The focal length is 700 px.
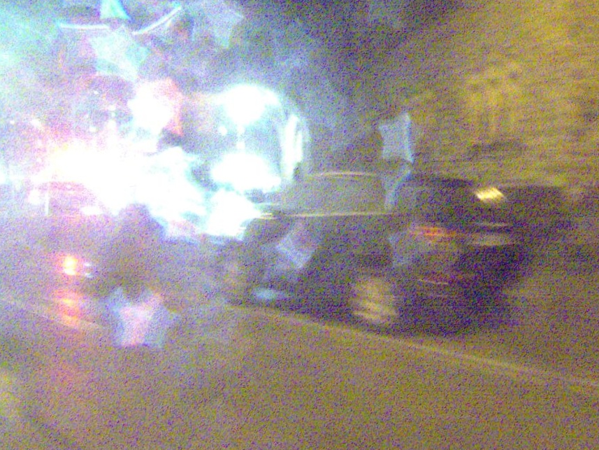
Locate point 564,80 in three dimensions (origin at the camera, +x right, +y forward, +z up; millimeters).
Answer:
(5271, 13136, 2787)

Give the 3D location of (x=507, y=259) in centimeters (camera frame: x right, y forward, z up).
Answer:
(203, 663, -34)

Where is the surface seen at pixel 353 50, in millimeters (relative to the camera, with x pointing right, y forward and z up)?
(2207, 28174, 6923)

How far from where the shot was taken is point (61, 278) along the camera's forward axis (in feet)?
40.7

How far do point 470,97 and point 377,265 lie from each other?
464 inches

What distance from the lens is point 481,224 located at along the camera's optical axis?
6.65 meters

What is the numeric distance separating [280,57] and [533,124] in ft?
51.2

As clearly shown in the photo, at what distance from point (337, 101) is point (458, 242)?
22672 millimetres

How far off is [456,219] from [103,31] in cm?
2127

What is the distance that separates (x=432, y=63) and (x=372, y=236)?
14130 mm

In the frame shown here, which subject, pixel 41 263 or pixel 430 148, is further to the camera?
pixel 430 148

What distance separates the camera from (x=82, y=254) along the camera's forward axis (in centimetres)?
1760

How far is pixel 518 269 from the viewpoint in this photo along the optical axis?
6741 millimetres

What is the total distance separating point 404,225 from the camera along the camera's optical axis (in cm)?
654

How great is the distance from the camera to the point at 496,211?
6.71 meters

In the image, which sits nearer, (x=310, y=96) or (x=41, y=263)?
(x=41, y=263)

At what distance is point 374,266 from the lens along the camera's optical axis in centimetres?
730

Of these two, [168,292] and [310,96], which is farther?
[310,96]

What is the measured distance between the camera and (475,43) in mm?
16994

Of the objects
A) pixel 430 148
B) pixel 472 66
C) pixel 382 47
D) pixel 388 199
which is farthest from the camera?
pixel 382 47

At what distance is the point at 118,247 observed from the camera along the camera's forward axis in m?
18.5

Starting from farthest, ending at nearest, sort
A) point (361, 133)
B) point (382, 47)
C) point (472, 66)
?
point (361, 133)
point (382, 47)
point (472, 66)

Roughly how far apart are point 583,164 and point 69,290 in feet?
30.8
